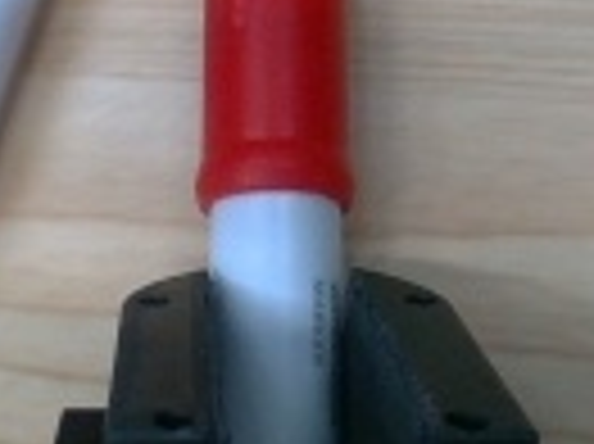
[request] Tell me if the surface at [133, 251] is beyond 0.061 metres from the camera.
A) No
B) Yes
[reply] B) Yes
[request] Is the surface at [165, 400] less than 0.2 metres from the camera?
A) No
B) Yes
[reply] B) Yes
[request] How much is the distance from the surface at [369, 428] to the surface at [256, 305]? Measure in m.
[reply] 0.016 metres.
[request] What depth does the camera see the surface at [360, 364] at?
A) 0.041 metres
B) 0.088 metres
[reply] B) 0.088 metres
[request] If you stretched a string from the surface at [165, 400] straight to the surface at [360, 364], how long would it be? Measure in m.
[reply] 0.020 metres.
[request] Length of the straight line joining the surface at [151, 305] and the surface at [133, 251]?
A) 0.145 metres
B) 0.031 metres
C) 0.067 metres
D) 0.014 metres
[reply] B) 0.031 metres
